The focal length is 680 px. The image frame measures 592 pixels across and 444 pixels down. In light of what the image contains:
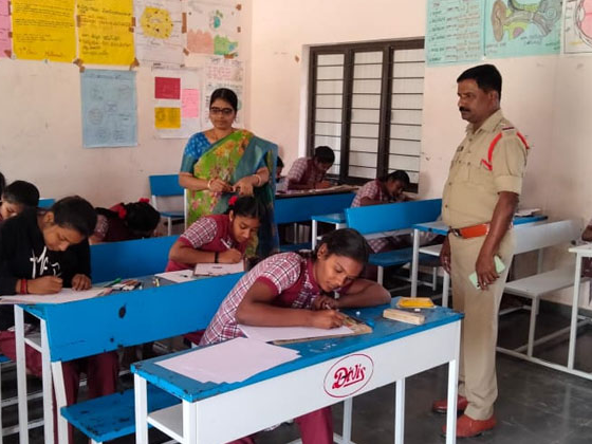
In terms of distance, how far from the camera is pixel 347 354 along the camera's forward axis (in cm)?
191

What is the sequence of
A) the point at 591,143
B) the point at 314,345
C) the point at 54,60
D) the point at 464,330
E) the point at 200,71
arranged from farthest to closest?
1. the point at 200,71
2. the point at 54,60
3. the point at 591,143
4. the point at 464,330
5. the point at 314,345

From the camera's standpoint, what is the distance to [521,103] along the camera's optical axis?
491 centimetres

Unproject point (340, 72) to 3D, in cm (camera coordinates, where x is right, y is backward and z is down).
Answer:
(42, -638, -140)

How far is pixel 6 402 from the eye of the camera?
9.74 feet

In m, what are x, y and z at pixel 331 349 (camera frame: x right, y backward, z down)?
(0.10, -1.86, 0.35)

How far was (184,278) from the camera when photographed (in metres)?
2.65

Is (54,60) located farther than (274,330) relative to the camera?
Yes

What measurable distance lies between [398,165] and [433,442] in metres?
3.47

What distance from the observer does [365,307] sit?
2.31 meters

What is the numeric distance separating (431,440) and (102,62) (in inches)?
169

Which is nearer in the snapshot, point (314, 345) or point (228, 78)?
point (314, 345)

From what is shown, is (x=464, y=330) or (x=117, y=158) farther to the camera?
(x=117, y=158)

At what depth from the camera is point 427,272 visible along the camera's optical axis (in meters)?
5.69

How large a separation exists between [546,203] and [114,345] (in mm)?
3583

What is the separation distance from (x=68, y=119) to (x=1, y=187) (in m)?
1.32

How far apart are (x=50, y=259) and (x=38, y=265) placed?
0.17 ft

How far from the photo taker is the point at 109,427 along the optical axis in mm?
2038

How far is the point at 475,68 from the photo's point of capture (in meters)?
2.74

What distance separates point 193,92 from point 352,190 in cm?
195

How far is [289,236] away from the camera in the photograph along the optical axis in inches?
241

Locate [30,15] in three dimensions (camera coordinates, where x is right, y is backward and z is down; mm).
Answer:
(-2029, -5275, -1579)

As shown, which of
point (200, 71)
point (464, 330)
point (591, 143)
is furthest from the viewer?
point (200, 71)
